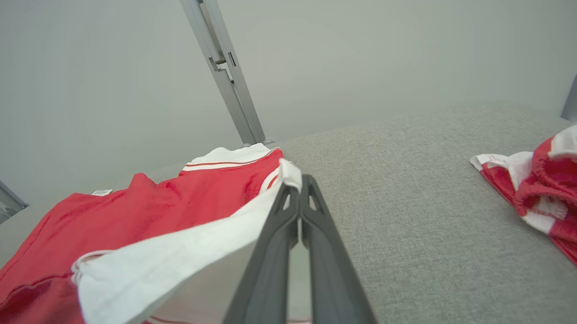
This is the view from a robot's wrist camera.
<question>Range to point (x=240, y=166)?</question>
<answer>13.6 inches.</answer>
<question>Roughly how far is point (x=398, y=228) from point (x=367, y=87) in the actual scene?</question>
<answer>20.3 inches.</answer>
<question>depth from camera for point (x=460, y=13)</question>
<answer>20.8 inches.</answer>
